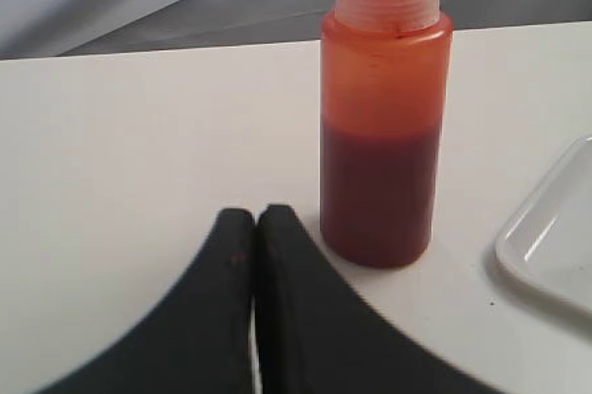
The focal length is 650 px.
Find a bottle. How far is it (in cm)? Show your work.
Location: (384, 122)
Edge pixels: (321, 57), (448, 70)
Apparent span = sqrt((448 - 321)^2 + (70 - 57)^2) = 128 px
Actual span ≈ 6.8 cm
Depth = focal length * actual span / apparent span = 650 * 6.8 / 128 = 34.5 cm
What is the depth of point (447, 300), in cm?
36.8
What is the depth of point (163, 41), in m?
1.267
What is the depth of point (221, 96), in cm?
60.8
